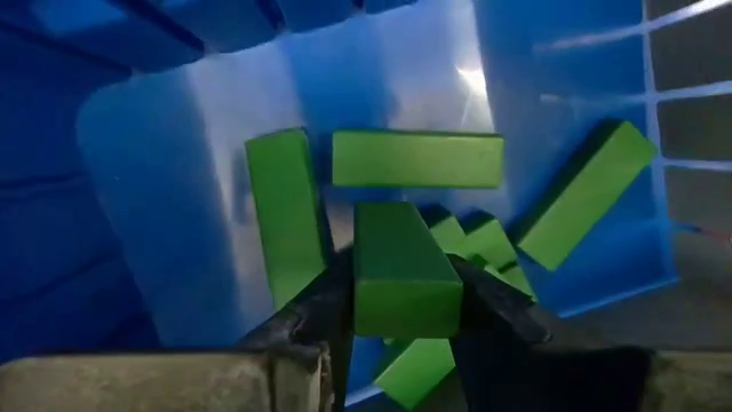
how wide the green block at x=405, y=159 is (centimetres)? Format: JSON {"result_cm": 2.2}
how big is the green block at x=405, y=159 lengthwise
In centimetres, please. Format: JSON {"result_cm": 7.1}
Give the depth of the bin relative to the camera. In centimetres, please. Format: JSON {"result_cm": 15.8}
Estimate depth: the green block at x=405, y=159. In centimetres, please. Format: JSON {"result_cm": 15.4}
